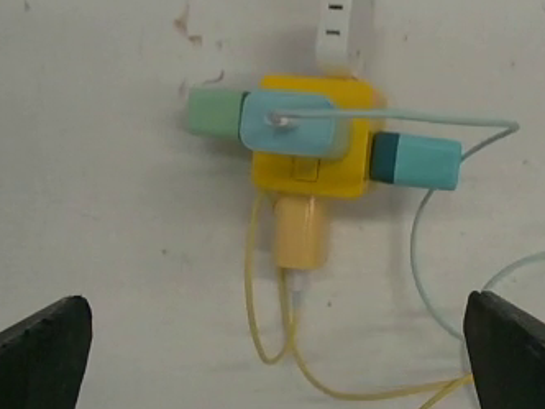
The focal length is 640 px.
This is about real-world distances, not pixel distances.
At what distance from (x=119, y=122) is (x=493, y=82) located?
24.1 cm

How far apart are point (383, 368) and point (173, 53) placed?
9.05 inches

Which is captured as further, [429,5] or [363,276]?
[429,5]

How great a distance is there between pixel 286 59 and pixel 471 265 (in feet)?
0.570

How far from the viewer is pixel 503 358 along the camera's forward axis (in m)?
0.119

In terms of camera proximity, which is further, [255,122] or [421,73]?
[421,73]

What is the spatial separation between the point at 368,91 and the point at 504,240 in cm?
15.2

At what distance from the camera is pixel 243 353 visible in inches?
14.73

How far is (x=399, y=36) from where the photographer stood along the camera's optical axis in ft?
1.353

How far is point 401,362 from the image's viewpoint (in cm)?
38.1

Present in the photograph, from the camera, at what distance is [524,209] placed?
402mm

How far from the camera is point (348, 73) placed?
12.75 inches

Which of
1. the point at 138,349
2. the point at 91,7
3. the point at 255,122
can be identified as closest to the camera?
the point at 255,122

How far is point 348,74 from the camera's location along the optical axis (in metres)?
0.325

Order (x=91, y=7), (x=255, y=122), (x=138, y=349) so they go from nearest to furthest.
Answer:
(x=255, y=122) < (x=138, y=349) < (x=91, y=7)

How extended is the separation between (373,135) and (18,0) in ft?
0.764

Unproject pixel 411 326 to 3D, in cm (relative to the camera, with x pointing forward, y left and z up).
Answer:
(38.5, -8.4, -7.4)

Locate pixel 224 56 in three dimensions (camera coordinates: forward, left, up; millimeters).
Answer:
(400, 30, 92)

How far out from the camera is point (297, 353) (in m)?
0.375

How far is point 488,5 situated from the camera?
0.422 meters

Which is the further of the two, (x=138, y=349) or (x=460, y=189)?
(x=460, y=189)

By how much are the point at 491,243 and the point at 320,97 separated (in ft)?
0.586

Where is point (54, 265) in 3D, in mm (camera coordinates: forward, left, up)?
(373, 123, -34)
